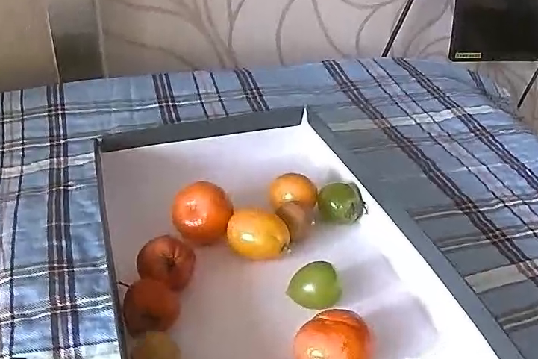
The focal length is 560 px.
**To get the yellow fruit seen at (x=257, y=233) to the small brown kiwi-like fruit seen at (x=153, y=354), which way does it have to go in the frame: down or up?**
down

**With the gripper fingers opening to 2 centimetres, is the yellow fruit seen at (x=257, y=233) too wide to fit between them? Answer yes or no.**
Yes.

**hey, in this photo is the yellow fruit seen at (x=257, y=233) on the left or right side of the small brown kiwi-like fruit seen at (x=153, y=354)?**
right

